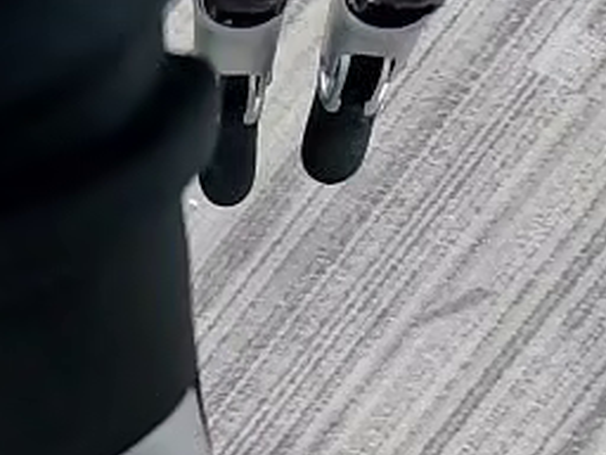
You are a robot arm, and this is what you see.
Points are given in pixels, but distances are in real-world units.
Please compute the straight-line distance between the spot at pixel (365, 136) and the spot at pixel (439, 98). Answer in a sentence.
The distance of the spot at pixel (365, 136) from the spot at pixel (439, 98) is about 18 in.

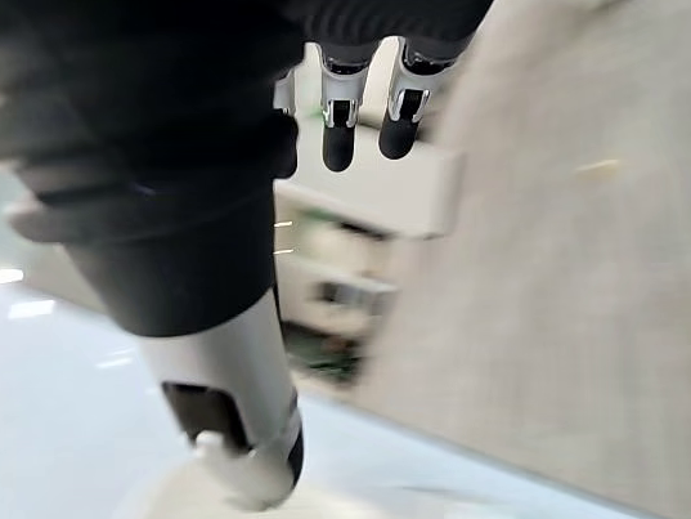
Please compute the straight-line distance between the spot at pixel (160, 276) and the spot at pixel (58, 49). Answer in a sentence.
The distance of the spot at pixel (160, 276) from the spot at pixel (58, 49) is about 2 in.

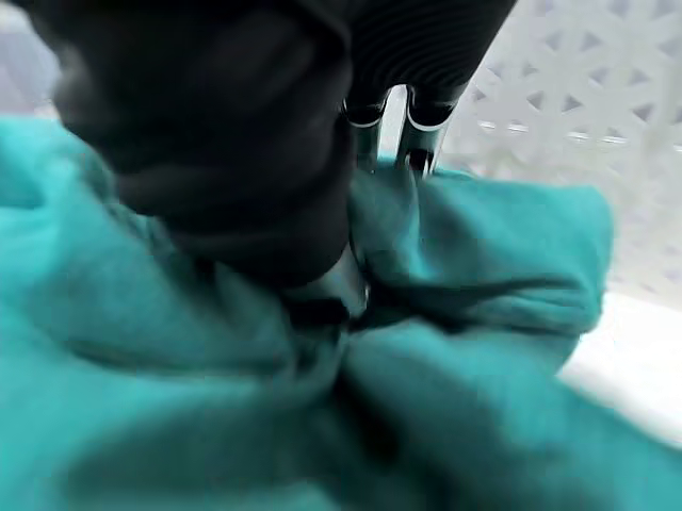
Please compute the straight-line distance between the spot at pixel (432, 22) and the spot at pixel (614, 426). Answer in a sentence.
The distance of the spot at pixel (432, 22) from the spot at pixel (614, 426) is about 4 in.

